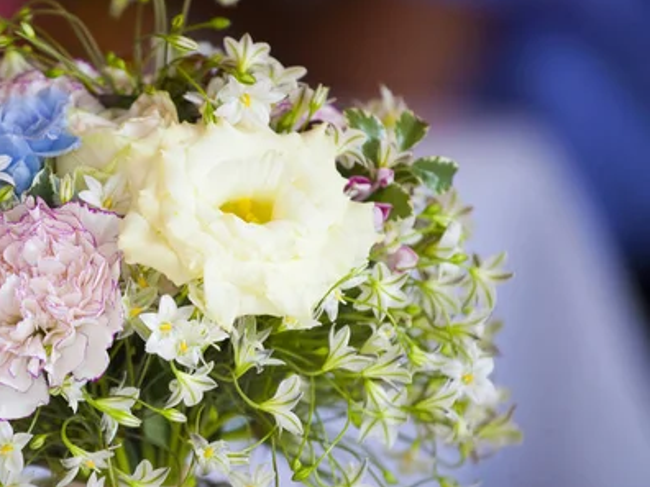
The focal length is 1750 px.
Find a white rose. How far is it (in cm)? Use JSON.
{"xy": [245, 220], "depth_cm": 51.1}
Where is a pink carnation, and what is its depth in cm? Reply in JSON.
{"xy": [20, 309], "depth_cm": 48.5}
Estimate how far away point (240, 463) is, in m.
0.507
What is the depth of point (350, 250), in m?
0.495
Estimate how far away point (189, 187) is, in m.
0.490
